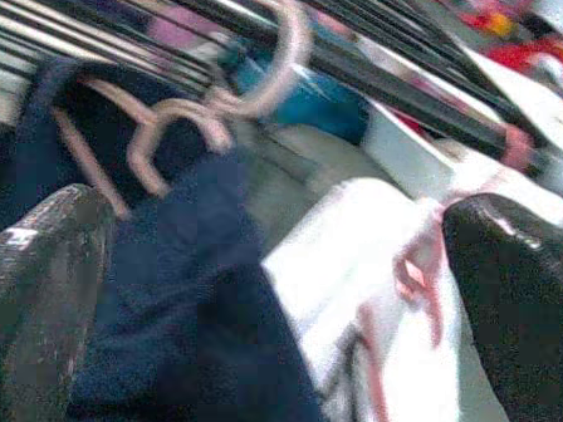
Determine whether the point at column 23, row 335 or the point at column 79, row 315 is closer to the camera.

point at column 23, row 335

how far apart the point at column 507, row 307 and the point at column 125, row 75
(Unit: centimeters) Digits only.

24.2

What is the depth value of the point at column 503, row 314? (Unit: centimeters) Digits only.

8.6

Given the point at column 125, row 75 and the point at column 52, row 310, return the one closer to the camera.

point at column 52, row 310

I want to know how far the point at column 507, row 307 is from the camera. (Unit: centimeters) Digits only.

8.5

